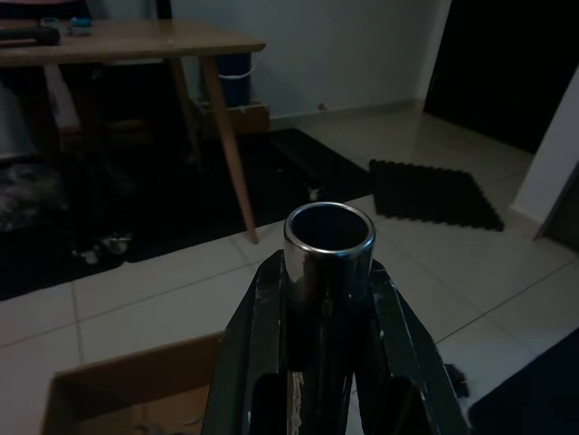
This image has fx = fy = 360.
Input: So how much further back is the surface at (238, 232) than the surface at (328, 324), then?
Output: about 114.8 cm
